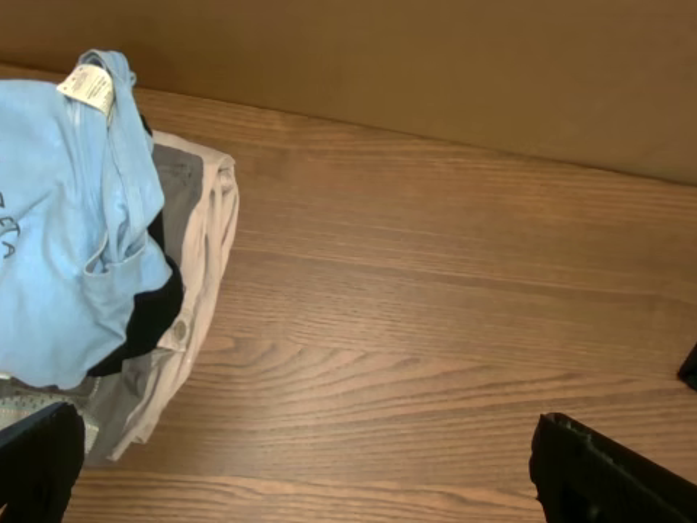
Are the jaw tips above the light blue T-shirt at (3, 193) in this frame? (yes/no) No
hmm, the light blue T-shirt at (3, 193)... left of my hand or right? Left
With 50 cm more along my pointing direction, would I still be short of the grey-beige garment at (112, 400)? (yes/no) No
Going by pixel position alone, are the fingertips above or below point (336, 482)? Above
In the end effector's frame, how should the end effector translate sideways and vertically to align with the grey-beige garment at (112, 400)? 15.3 cm to the left and 18.5 cm down
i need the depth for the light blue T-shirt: About 29.1 cm
